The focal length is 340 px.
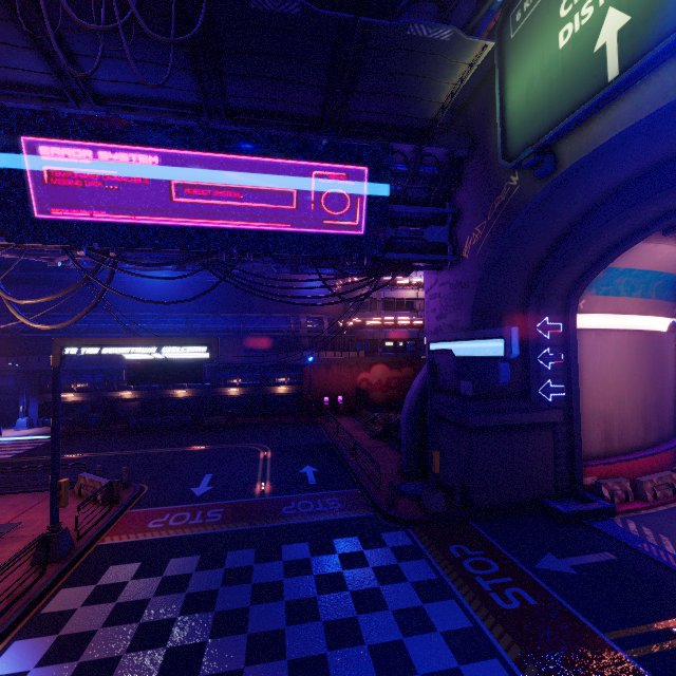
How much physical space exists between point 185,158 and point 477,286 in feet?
41.0

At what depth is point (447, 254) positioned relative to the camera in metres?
16.0

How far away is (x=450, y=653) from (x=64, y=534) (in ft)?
40.3

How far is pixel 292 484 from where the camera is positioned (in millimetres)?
17531

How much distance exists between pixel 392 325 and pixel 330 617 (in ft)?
105

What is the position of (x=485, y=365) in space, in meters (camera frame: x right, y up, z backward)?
(4.52, -0.86, -10.36)

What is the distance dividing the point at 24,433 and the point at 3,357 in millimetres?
7859

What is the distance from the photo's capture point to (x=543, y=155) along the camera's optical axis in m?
10.2

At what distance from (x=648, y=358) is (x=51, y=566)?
27849 millimetres

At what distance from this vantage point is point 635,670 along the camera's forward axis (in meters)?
7.16

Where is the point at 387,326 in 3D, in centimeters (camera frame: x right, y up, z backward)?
(565, 128, -3891)

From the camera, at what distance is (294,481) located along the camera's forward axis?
1795 cm

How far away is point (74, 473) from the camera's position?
1961cm

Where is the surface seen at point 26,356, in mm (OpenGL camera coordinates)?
(-29206, -1735, -31734)

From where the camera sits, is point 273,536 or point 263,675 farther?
point 273,536

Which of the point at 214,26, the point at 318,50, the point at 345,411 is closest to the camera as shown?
the point at 214,26

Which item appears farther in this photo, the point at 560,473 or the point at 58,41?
the point at 560,473

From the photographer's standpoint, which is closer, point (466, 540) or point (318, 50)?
point (318, 50)

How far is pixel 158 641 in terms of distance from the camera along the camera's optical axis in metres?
8.05

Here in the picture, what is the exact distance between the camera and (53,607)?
9.19 metres

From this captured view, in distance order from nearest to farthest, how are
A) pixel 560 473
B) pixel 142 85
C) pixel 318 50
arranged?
pixel 318 50, pixel 142 85, pixel 560 473

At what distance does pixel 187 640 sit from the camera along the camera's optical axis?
8.07 meters

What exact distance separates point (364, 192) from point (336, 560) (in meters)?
13.6
